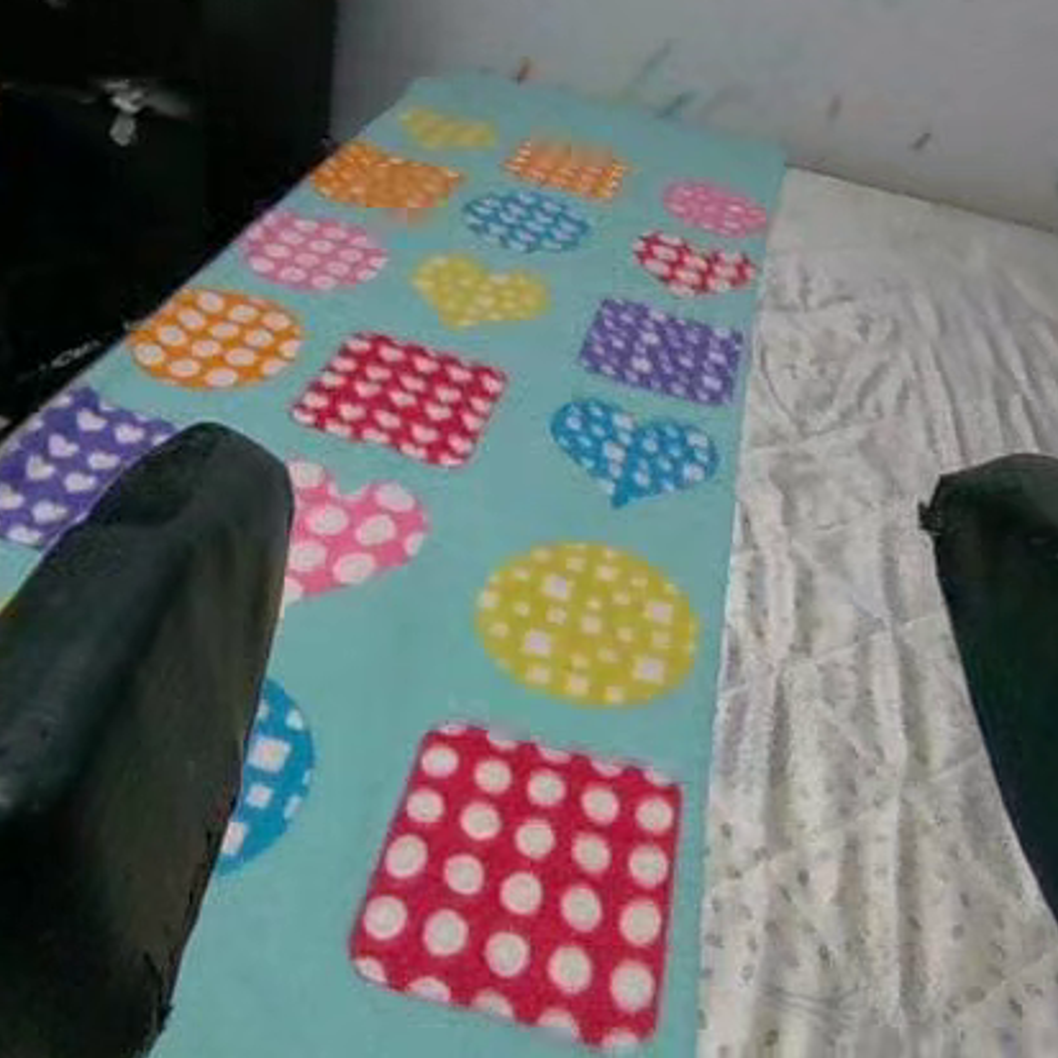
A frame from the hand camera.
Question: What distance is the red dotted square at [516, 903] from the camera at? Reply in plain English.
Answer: About 0.468 metres from the camera.

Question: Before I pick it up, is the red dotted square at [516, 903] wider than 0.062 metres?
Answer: yes

